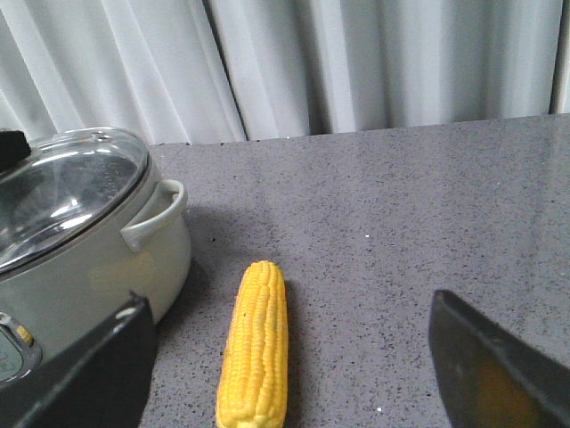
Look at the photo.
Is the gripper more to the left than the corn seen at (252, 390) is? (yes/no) No
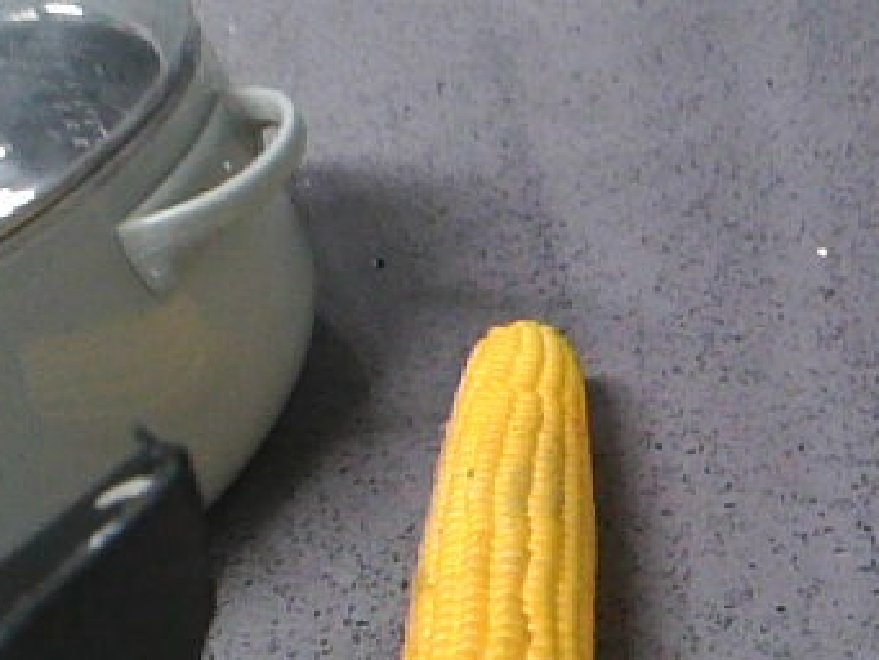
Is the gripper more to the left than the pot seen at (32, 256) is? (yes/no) No
